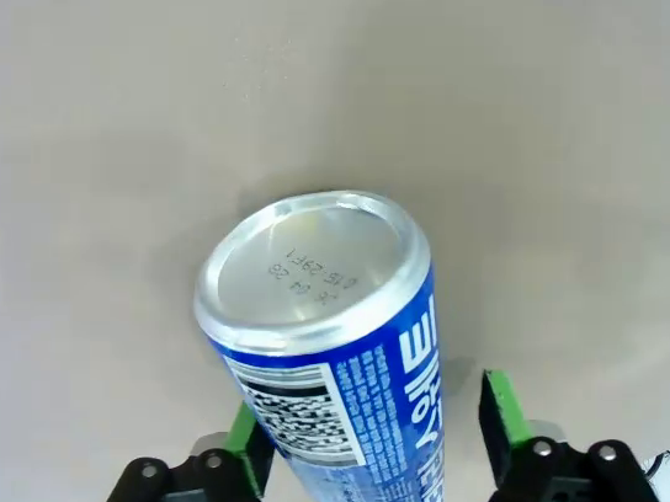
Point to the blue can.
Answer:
(322, 304)

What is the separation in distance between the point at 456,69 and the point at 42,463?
0.747 feet

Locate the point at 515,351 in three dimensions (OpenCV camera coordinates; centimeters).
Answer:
(7.4, 4.1, 17.0)

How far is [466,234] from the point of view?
141mm

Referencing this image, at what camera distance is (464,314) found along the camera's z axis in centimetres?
16.0

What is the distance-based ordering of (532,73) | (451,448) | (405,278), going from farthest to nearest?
(451,448), (532,73), (405,278)

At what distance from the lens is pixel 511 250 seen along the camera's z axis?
0.470 ft

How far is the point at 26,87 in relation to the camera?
0.106 metres

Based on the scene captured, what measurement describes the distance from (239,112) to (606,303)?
14.9 centimetres

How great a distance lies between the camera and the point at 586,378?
178 millimetres

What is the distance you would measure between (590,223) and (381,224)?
0.289ft

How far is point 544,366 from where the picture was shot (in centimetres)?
17.5

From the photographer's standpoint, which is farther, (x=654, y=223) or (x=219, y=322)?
(x=654, y=223)

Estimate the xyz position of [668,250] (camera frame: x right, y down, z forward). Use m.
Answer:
(0.126, -0.001, 0.137)

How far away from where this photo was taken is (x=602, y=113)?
0.373ft

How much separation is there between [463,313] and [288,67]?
10.5cm

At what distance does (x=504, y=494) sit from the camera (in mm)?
77
